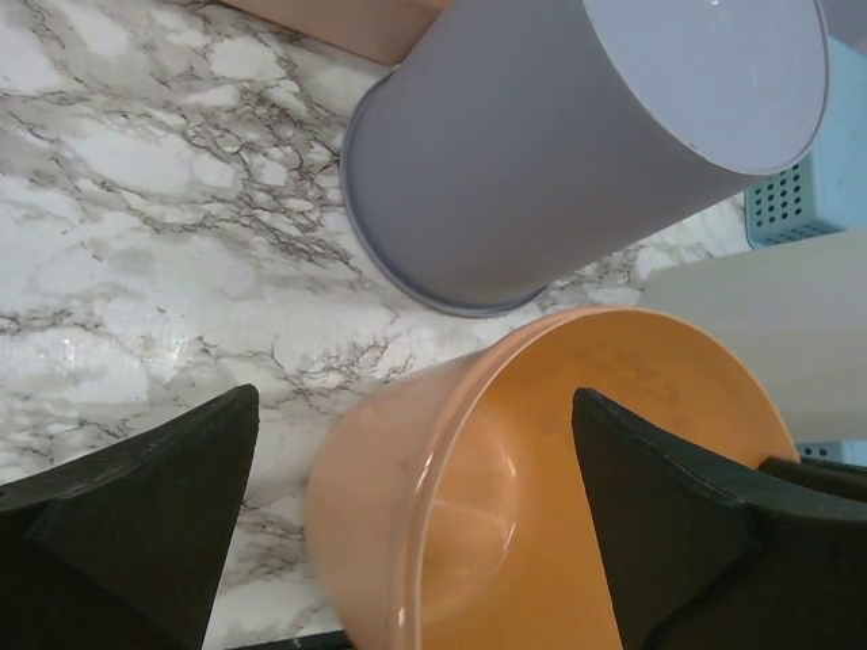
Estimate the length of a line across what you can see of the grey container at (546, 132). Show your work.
Real span ≈ 33.0 cm
Edges: (343, 157), (801, 157)
Span in pixels = 801 - 343 = 458 px
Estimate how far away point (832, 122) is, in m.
0.651
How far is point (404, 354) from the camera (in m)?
0.460
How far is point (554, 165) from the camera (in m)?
0.282
